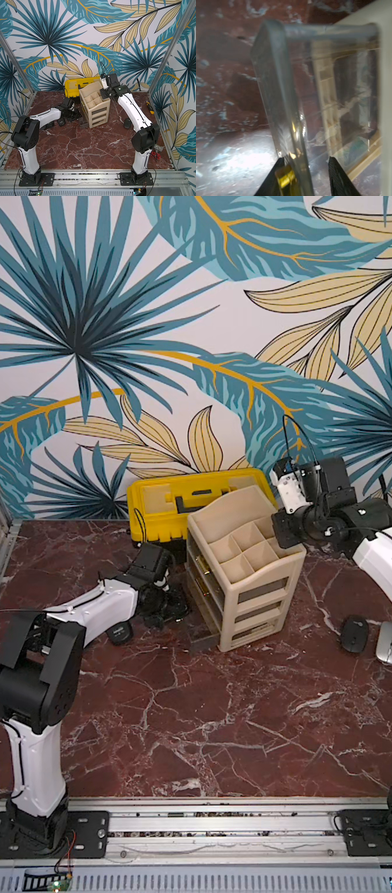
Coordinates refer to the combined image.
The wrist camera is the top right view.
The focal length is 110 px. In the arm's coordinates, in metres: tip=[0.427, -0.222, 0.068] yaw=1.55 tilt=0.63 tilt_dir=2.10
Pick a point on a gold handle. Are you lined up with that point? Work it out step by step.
Gold handle: pixel (285, 177)
Where the gripper would land if lowered straight down: (286, 138)
Error right in the picture ~ -0.024 m
Error up in the picture ~ 0.006 m (as if seen from straight overhead; perspective puts the point's pixel below the landing spot)
Picture right, in the arm's axes = (cos(yaw), sin(yaw)) = (cos(1.55), sin(1.55)) = (0.021, 1.000)
Picture up, in the arm's axes = (-sin(yaw), cos(yaw)) = (-1.000, 0.021)
Move = error right * picture right + error up * picture up = -0.024 * (0.021, 1.000) + 0.006 * (-1.000, 0.021) = (-0.007, -0.024) m
Goal = tip + move = (0.427, -0.222) + (-0.007, -0.024) = (0.420, -0.246) m
Length of the move = sqrt((-0.007)**2 + (-0.024)**2) = 0.025 m
Lined up (within 0.02 m)? 0.025 >= 0.02, so no
